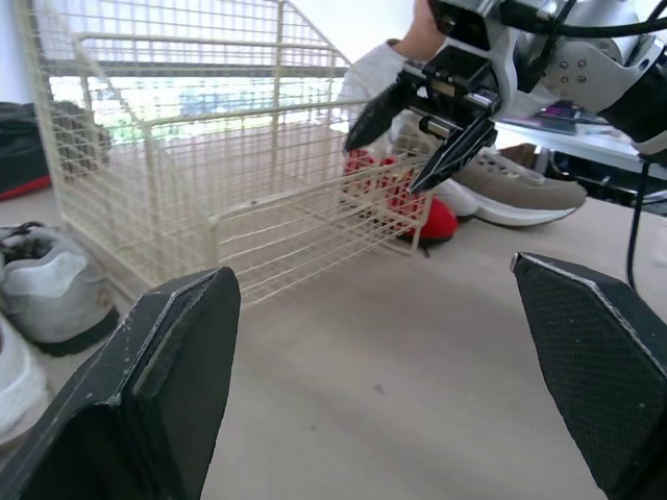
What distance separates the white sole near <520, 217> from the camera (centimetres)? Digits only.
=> 50.1
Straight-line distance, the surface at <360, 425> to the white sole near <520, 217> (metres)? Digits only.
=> 0.372
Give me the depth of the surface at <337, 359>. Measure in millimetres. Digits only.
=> 269
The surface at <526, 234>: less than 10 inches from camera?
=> no
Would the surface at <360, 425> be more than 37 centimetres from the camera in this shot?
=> no
